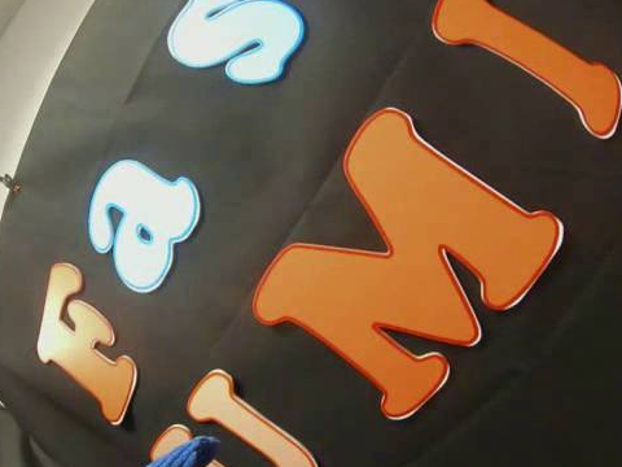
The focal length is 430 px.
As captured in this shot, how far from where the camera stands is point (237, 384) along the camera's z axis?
1.915 feet

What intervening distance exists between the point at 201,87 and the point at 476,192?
44.8 cm

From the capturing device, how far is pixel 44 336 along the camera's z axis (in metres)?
0.68

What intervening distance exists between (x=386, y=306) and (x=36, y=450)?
828mm

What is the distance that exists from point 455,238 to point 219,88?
0.42 meters

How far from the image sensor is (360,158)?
560 millimetres

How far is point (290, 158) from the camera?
59.3 centimetres

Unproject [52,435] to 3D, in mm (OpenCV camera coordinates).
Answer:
(-528, 478, 641)

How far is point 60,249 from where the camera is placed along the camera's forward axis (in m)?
0.70

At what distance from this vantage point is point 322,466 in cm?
55.1

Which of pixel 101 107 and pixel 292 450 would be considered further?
pixel 101 107

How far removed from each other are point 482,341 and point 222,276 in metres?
0.40

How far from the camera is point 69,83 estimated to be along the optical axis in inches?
30.00

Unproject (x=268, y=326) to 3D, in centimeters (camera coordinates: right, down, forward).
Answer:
(-5.9, 15.2, 58.5)

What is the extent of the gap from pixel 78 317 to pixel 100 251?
155 millimetres

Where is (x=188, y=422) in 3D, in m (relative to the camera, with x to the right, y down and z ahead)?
(-0.189, 0.352, 0.591)

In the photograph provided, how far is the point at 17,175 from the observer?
794mm

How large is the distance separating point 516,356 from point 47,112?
1.05m

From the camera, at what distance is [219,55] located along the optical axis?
61.1cm

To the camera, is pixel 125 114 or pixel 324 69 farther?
pixel 125 114
